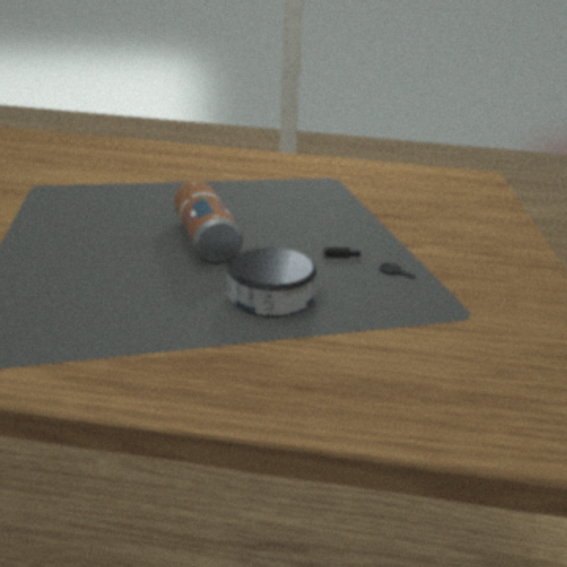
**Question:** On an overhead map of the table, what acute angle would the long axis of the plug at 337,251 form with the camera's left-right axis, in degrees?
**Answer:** 5°

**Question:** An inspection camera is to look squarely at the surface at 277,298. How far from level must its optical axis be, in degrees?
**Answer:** 1°

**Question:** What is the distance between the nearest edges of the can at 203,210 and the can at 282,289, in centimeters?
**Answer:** 3.5 centimetres

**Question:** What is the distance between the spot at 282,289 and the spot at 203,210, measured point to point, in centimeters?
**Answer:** 15.8 centimetres

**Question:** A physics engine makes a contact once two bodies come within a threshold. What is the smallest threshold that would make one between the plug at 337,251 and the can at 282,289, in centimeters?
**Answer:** 6.3 centimetres

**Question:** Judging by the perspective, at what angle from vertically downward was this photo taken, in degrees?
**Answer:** 61°

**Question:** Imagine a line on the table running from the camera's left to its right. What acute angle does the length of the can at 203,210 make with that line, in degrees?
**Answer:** 71°

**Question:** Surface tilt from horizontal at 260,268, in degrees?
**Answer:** 0°

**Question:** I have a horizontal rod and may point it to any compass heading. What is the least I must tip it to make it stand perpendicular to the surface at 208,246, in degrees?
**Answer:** 0°

